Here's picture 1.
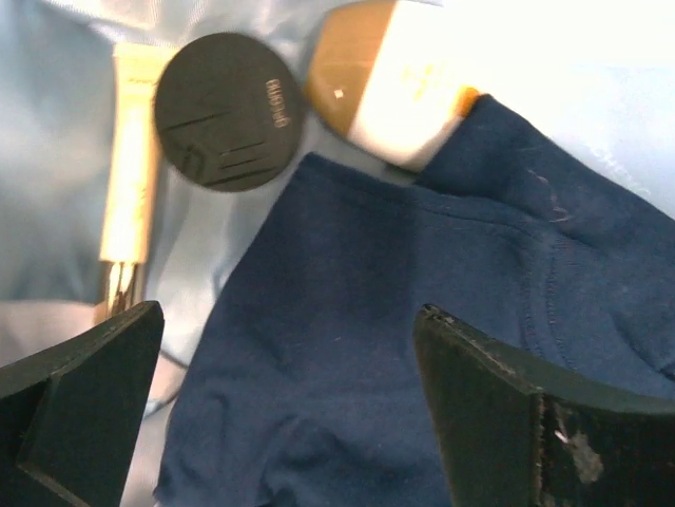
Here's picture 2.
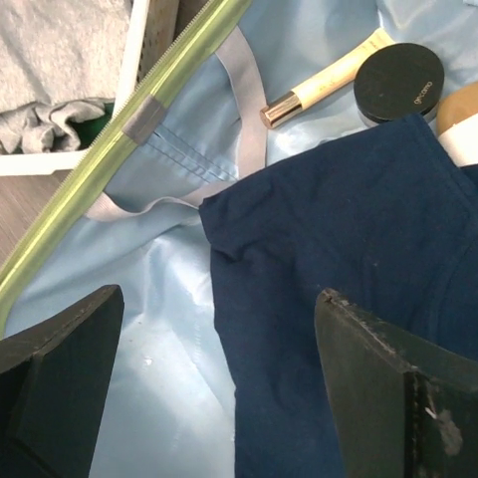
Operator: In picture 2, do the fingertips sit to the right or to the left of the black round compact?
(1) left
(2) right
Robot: 1
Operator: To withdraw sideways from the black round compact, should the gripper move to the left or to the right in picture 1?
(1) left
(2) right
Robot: 2
